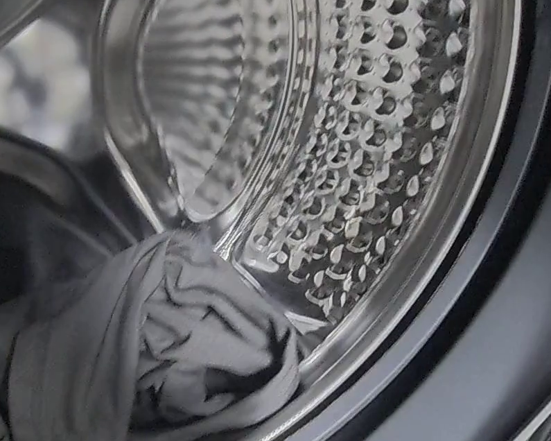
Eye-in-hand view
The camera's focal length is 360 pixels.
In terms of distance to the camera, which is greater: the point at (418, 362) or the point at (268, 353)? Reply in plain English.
The point at (268, 353) lies farther out.
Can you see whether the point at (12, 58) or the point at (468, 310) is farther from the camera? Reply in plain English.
I'd go with the point at (12, 58).
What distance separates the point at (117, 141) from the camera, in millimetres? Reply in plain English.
It's about 260 millimetres away.
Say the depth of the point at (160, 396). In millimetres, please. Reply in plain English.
About 193 millimetres from the camera.
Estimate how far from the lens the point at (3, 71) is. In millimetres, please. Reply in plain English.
Roughly 178 millimetres.
